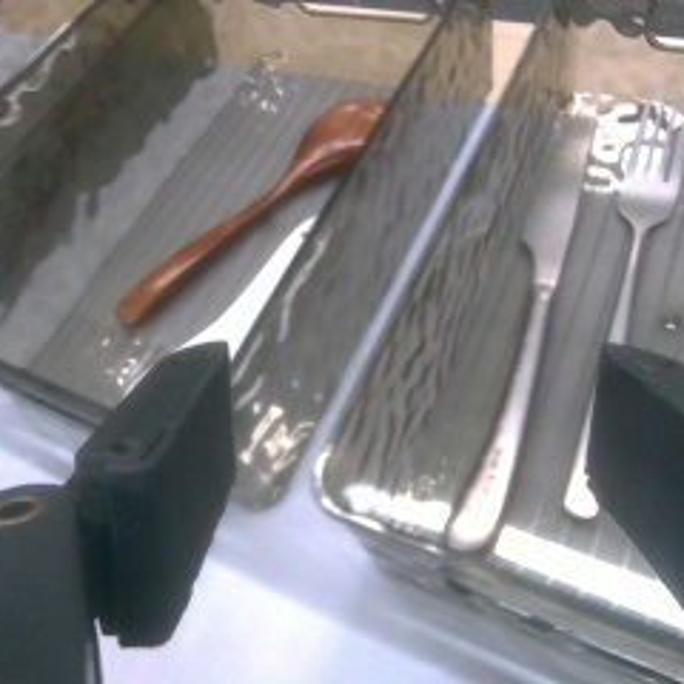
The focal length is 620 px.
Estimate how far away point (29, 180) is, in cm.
27.1
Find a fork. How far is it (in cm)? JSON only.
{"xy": [651, 180], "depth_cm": 28.0}
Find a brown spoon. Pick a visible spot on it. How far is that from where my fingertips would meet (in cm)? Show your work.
Where the fingertips would meet: pixel (404, 390), depth ≈ 11.2 cm
Brown spoon: pixel (329, 149), depth ≈ 31.1 cm
Forward = object depth − fingertip depth = 31.1 − 11.2 = 19.9 cm
Right of the fingertips ≈ -2.2 cm
Down from the fingertips ≈ -10.6 cm
Distance = √(forward² + right² + down²) = √(19.9² + (-2.2)² + (-10.6)²) = 22.7 cm
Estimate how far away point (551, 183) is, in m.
0.29
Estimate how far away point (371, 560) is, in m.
0.22
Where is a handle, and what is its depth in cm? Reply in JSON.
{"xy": [480, 511], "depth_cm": 21.9}
